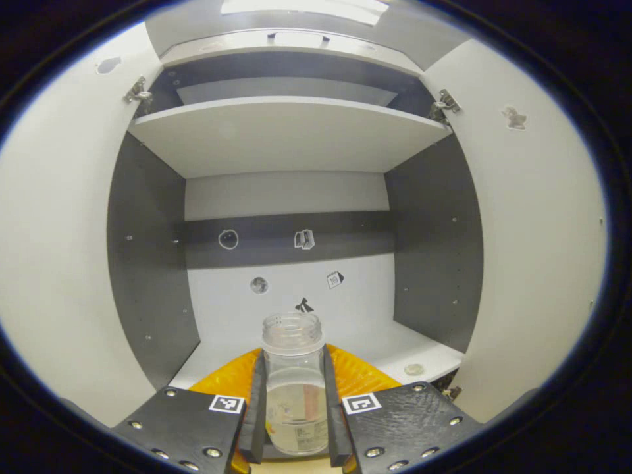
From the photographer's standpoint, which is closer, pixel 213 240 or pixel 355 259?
pixel 213 240

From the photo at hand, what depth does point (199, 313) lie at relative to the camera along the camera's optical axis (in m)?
0.400

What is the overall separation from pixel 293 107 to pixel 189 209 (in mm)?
338

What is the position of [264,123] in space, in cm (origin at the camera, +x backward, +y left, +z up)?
(-25.0, 6.7, 18.2)

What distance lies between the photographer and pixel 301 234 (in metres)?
0.466

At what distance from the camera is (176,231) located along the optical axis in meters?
0.356

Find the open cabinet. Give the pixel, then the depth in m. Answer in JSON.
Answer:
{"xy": [293, 197], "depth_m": 0.466}

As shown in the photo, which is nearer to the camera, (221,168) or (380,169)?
(221,168)

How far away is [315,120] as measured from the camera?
0.257m

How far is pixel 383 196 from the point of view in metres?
0.518

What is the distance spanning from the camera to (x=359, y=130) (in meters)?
0.292

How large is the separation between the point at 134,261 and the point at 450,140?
1.756 feet

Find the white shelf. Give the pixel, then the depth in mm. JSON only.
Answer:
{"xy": [372, 335], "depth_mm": 446}

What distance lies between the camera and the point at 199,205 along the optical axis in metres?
0.414

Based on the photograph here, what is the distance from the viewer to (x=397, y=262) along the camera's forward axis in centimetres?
49.8

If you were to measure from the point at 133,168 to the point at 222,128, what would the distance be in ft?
0.471

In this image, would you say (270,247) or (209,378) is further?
(270,247)

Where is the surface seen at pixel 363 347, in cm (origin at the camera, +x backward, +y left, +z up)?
(-39.1, -10.9, -27.0)

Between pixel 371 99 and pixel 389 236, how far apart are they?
0.385 m
